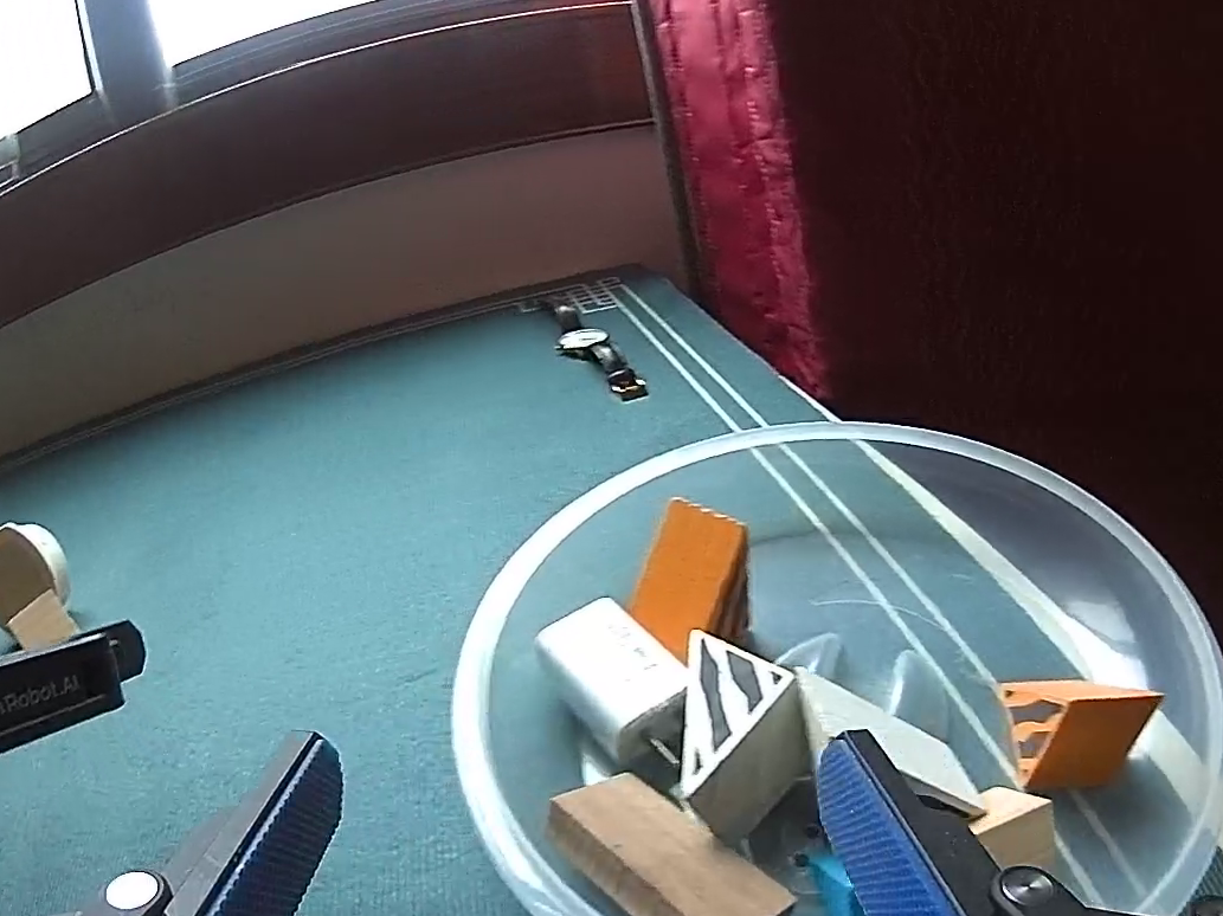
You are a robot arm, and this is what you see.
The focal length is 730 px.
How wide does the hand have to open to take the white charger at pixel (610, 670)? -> Around 1.3 in
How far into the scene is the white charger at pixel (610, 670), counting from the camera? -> Around 8.1 in
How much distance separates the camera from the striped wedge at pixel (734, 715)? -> Around 6.9 in
